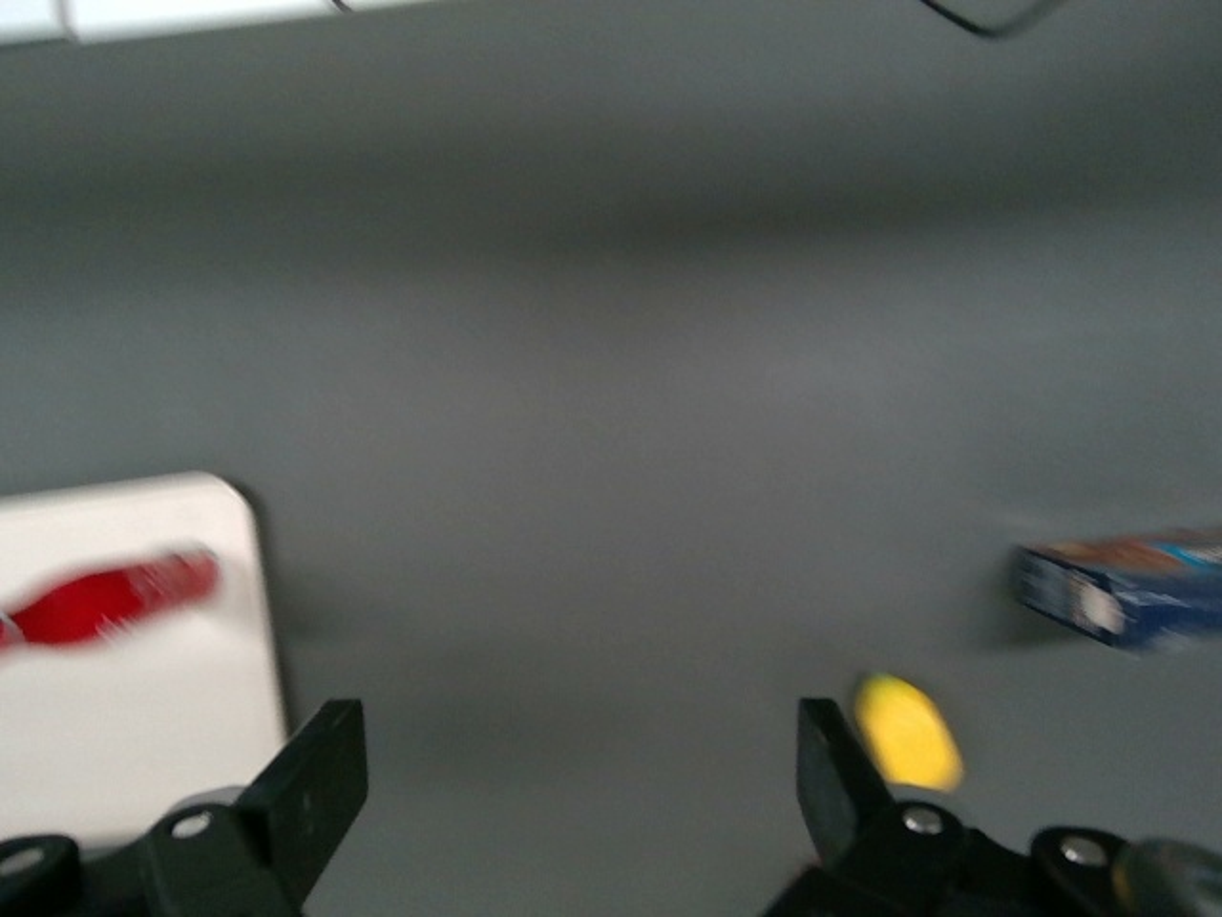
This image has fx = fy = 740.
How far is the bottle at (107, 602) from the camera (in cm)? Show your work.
Real size ≈ 3.9 cm
Endpoints: (95, 570), (118, 631)
Apparent size = √((118 - 95)² + (631 - 570)²) = 65 px
Distance = focal length · real size / apparent size = 740 · 3.9 / 65 = 44.4 cm
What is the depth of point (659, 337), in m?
0.532
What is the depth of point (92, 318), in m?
0.547
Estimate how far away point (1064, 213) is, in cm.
51.7
